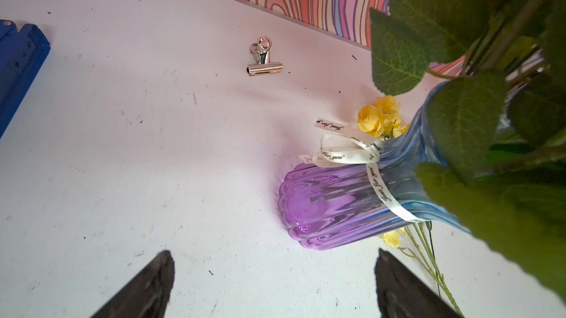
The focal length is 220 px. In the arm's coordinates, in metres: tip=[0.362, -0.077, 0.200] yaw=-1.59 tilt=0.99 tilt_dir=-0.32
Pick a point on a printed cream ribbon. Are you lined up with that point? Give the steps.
Printed cream ribbon: pixel (347, 146)
Going straight down, the gripper lands at: (201, 258)
Gap right in the image ≈ 0.075 m
Gap up in the image ≈ 0.074 m
Image right, in the arm's axes = (cos(yaw), sin(yaw)) = (cos(-1.59), sin(-1.59)) = (-0.019, -1.000)
Image up, in the arm's axes = (-sin(yaw), cos(yaw)) = (1.000, -0.019)
Move = gap right × image right + gap up × image up = 0.075 × (-0.019, -1.000) + 0.074 × (1.000, -0.019) = (0.073, -0.076) m
New position = tip + move = (0.362, -0.077) + (0.073, -0.076) = (0.435, -0.153) m
Distance to move = √(0.073² + (-0.076)²) = 0.105 m
Lined up (within 0.02 m)? 0.105 ≥ 0.02, so no
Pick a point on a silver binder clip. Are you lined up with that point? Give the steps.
Silver binder clip: pixel (265, 67)
Going straight down, the gripper lands at: (201, 258)
Gap right in the image ≈ 0.067 m
Gap up in the image ≈ 0.271 m
Image right, in the arm's axes = (cos(yaw), sin(yaw)) = (cos(-1.59), sin(-1.59)) = (-0.019, -1.000)
Image up, in the arm's axes = (-sin(yaw), cos(yaw)) = (1.000, -0.019)
Move = gap right × image right + gap up × image up = 0.067 × (-0.019, -1.000) + 0.271 × (1.000, -0.019) = (0.270, -0.072) m
New position = tip + move = (0.362, -0.077) + (0.270, -0.072) = (0.632, -0.149) m
Distance to move = √(0.270² + (-0.072)²) = 0.279 m
Lined up (within 0.02 m)? 0.279 ≥ 0.02, so no
